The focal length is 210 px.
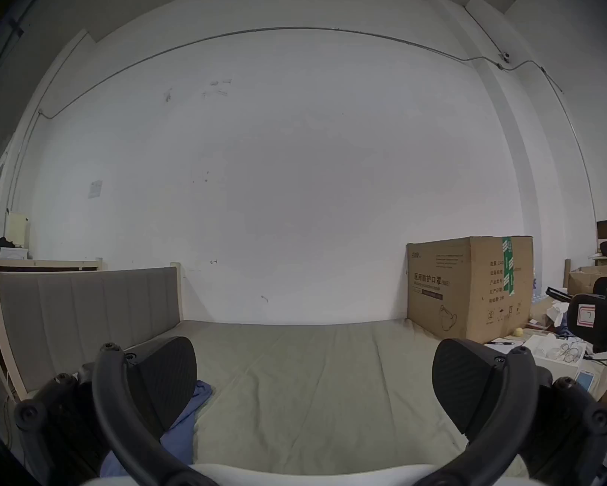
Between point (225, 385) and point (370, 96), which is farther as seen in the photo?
point (370, 96)

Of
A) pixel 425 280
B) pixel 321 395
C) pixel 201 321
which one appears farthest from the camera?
pixel 201 321

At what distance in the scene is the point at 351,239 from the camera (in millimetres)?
1311

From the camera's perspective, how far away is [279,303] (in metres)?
1.281

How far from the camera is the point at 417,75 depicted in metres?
1.393

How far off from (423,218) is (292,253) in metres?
0.937

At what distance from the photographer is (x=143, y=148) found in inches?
52.84

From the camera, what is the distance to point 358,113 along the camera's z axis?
4.489 feet

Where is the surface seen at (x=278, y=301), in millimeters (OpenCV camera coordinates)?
(-159, 365, 1283)

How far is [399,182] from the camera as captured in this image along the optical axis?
1335 millimetres

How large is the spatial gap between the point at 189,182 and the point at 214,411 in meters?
1.379

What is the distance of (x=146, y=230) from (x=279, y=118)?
1279 millimetres

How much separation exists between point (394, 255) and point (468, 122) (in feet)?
5.063

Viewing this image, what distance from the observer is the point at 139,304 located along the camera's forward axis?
81.9cm

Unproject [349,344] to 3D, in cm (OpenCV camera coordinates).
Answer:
(21.2, 48.7, 92.6)

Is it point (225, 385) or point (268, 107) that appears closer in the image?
point (225, 385)

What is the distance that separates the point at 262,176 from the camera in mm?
1331

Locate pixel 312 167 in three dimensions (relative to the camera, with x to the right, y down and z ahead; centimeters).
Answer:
(5.4, -49.5, 133.8)

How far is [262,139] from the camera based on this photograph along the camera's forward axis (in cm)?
135.0

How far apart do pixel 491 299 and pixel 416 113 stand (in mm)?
1512

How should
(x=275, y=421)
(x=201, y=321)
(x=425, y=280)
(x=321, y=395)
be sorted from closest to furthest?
(x=275, y=421), (x=321, y=395), (x=425, y=280), (x=201, y=321)

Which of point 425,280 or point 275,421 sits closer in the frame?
point 275,421

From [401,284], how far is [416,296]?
0.491 feet
